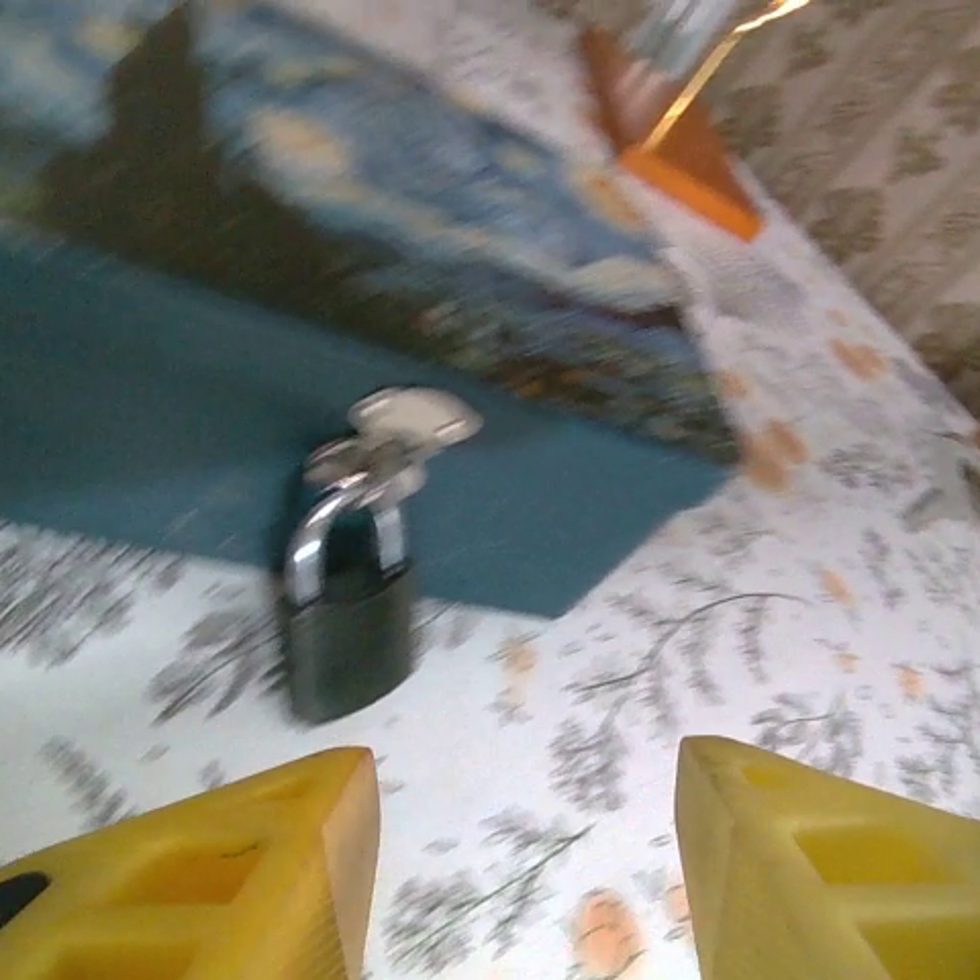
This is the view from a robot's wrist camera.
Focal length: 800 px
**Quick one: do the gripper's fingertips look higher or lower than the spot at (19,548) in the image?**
lower

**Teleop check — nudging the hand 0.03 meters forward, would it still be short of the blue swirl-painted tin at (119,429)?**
yes

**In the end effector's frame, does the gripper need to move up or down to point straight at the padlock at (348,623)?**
down

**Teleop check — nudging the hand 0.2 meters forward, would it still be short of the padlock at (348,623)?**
no

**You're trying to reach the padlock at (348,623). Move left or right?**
left

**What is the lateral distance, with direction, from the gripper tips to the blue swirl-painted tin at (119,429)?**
left: 3 inches

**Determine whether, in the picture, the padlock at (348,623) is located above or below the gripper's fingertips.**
above

